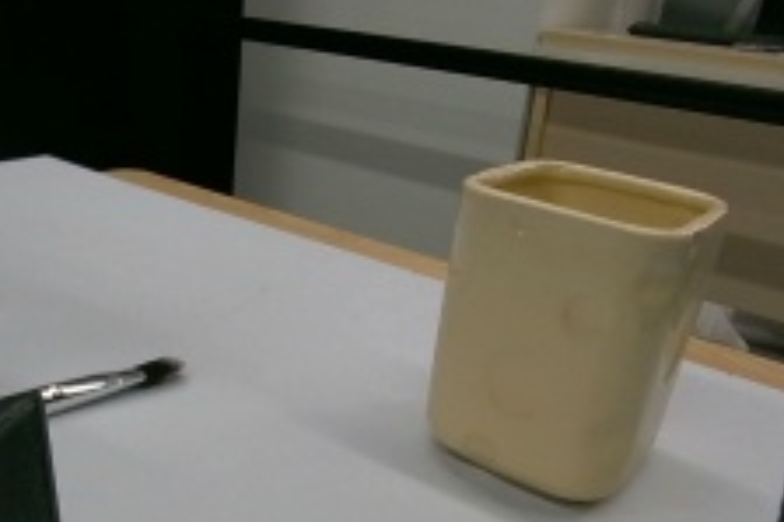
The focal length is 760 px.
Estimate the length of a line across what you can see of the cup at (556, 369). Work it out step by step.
Physical span ≈ 13.1 cm
Edges: (530, 484), (602, 170)
Span in the image = √((602 − 530)² + (484 − 170)²) = 322 px
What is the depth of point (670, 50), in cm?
126.1
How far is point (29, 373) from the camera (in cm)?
34.2
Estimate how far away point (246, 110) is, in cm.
187.0
